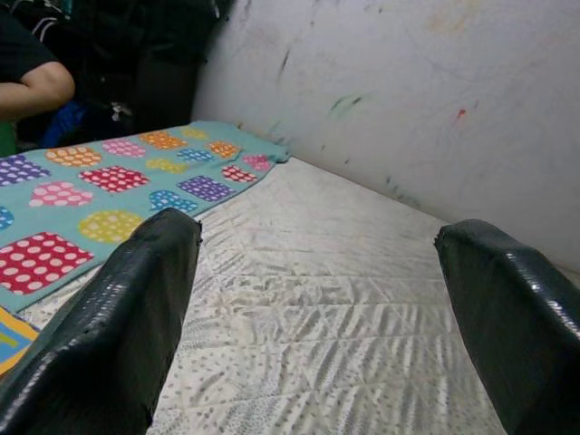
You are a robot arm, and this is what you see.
Q: Estimate the distance from the camera to the surface at x=24, y=336.
Options: 487 millimeters | 915 millimeters | 138 millimeters | 259 millimeters
A: 487 millimeters
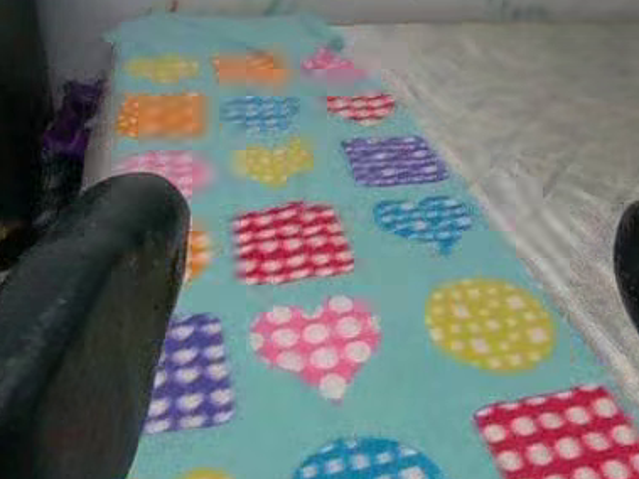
Q: Estimate the distance from the camera to the surface at x=472, y=412.
Options: 578 millimeters | 338 millimeters
A: 578 millimeters
